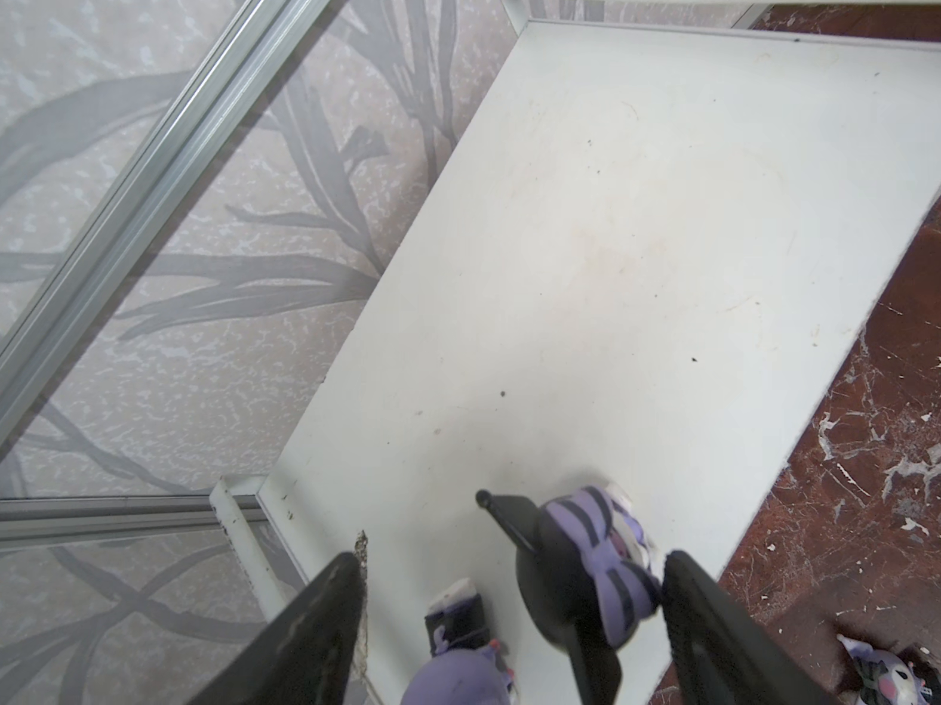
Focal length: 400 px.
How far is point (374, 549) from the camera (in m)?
0.18
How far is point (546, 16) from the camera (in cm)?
22.2
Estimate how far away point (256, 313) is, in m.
0.44
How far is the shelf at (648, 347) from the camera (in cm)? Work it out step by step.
Real size ≈ 19.6 cm
Opposite edges: (425, 201), (795, 443)
Size in pixels = √((795 - 425)² + (443 - 201)²) = 442 px
Distance from the camera = focal length × real size / size in pixels = 400 × 19.6 / 442 = 17.7 cm
